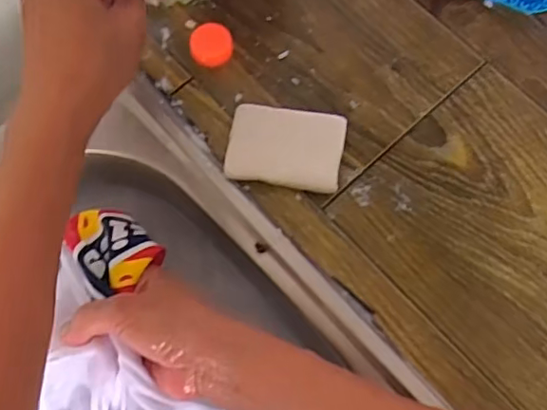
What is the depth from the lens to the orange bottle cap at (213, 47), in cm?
42.9
